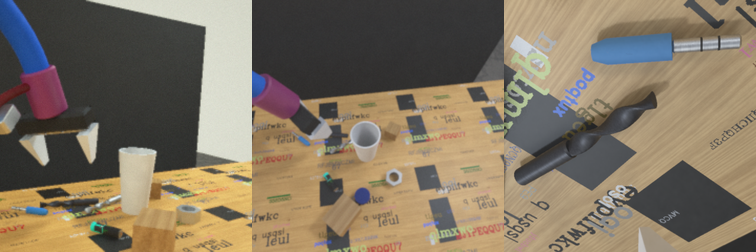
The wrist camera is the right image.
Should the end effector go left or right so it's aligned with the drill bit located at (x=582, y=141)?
Right.
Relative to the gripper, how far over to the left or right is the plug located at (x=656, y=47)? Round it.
2 in to the right.
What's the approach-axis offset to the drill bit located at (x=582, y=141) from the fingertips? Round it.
3 in.
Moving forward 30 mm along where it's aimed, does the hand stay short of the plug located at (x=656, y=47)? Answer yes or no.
Yes.
